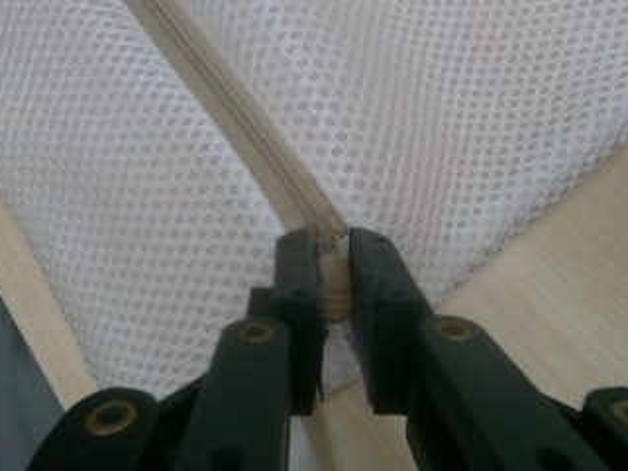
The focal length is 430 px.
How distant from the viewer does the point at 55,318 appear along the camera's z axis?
157 millimetres

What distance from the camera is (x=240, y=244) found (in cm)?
11.3

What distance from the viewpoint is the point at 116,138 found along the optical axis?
0.138 metres

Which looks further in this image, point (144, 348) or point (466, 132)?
point (466, 132)

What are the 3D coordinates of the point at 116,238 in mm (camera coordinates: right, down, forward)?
(-63, 1, 134)

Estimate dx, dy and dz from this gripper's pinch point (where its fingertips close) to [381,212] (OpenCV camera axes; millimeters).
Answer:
(16, -13, 10)

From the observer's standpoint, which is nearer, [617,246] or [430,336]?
[430,336]

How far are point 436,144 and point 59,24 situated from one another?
14.3 cm

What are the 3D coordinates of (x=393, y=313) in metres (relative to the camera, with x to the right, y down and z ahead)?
(0.014, 0.014, 0.076)

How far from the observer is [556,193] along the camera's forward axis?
0.460 feet

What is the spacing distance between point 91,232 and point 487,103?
0.475 ft

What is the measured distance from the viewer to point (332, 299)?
95 millimetres

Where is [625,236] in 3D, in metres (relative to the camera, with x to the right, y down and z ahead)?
(0.099, 0.000, 0.140)

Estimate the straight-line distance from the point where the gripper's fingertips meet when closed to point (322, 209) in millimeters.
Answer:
14

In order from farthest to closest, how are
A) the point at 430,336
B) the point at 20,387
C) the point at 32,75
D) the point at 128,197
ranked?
the point at 20,387 → the point at 32,75 → the point at 128,197 → the point at 430,336

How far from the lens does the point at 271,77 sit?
141mm

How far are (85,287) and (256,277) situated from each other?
2.77 inches

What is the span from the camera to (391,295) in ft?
0.253

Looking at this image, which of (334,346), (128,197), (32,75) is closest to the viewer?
(334,346)

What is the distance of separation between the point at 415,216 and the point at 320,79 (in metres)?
0.051

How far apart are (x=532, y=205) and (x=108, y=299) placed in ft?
0.457

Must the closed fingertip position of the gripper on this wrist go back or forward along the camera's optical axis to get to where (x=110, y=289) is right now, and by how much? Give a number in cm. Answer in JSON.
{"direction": "forward", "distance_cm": 2.0}

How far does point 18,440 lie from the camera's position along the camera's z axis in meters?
0.183

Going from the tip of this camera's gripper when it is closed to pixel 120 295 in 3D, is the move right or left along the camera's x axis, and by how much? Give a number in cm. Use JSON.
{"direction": "left", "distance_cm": 6.3}

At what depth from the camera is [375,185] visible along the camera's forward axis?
124mm

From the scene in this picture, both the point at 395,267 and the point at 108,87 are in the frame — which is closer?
the point at 395,267
